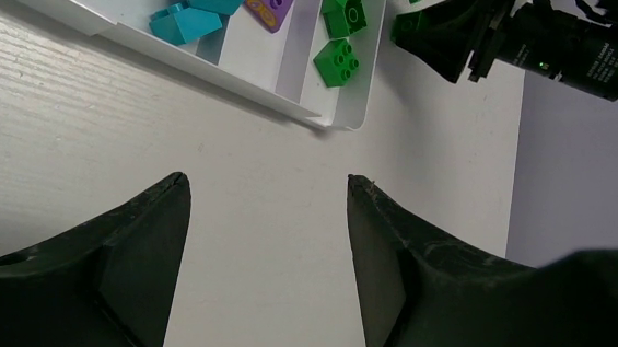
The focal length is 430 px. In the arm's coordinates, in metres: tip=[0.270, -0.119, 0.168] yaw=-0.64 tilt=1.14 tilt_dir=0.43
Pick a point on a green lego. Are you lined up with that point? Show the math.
Green lego: pixel (336, 62)
Where the gripper would land if lowered straight down: (89, 169)
Offset right in the picture ≈ 0.198 m
Offset up in the picture ≈ 0.090 m
Picture right, in the arm's axes = (cos(yaw), sin(yaw)) = (cos(-0.64), sin(-0.64)) = (0.802, -0.597)
Picture up, in the arm's axes = (-sin(yaw), cos(yaw)) = (0.597, 0.802)
Move = offset right × picture right + offset up × picture up = 0.198 × (0.802, -0.597) + 0.090 × (0.597, 0.802) = (0.213, -0.046) m
Goal = tip + move = (0.270, -0.119) + (0.213, -0.046) = (0.483, -0.165) m
Length of the move = √(0.213² + (-0.046)²) = 0.218 m
Lined up (within 0.02 m)? 0.218 ≥ 0.02, so no
